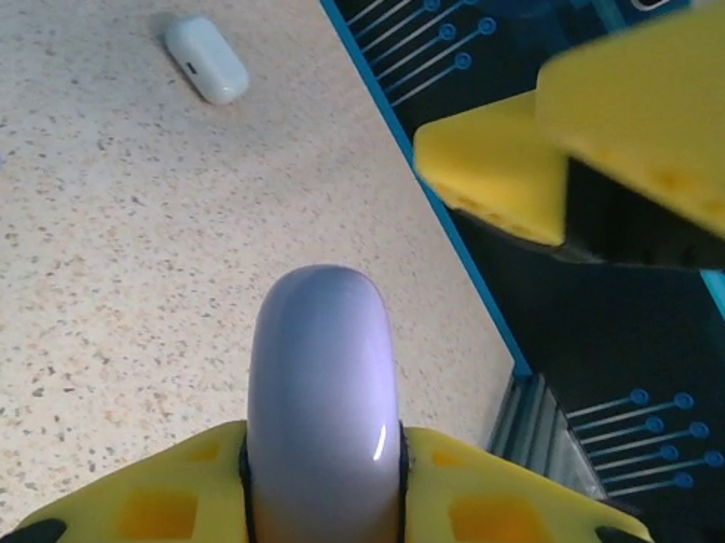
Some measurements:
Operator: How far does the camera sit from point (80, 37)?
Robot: Approximately 29.2 cm.
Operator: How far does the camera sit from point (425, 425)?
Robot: Approximately 43.3 cm.
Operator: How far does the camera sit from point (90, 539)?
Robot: Approximately 6.0 cm.
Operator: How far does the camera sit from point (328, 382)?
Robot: Approximately 7.0 cm.
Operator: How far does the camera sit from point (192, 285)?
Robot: Approximately 29.1 cm.
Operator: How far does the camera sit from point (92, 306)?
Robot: Approximately 23.7 cm.
